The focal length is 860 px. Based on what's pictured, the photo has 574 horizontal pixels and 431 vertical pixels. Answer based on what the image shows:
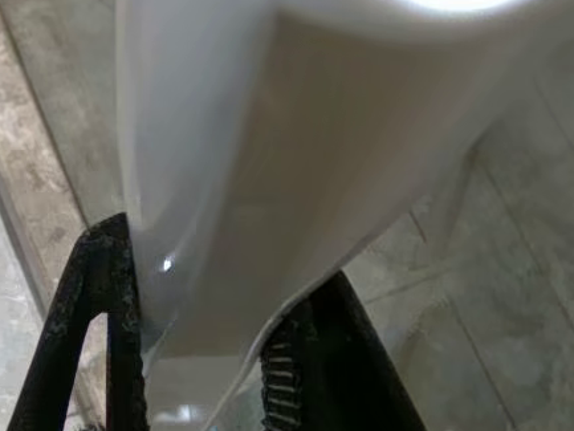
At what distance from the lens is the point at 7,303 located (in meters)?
0.567

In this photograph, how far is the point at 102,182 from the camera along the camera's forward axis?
57.7cm

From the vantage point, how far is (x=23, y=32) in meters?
0.607

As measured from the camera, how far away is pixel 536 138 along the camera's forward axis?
2.521 ft

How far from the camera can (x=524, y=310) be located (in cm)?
69.0

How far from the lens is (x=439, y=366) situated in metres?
0.646

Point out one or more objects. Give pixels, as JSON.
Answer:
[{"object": "toilet brush", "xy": [296, 76]}]

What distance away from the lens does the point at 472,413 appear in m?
0.636

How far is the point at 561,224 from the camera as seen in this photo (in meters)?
0.738
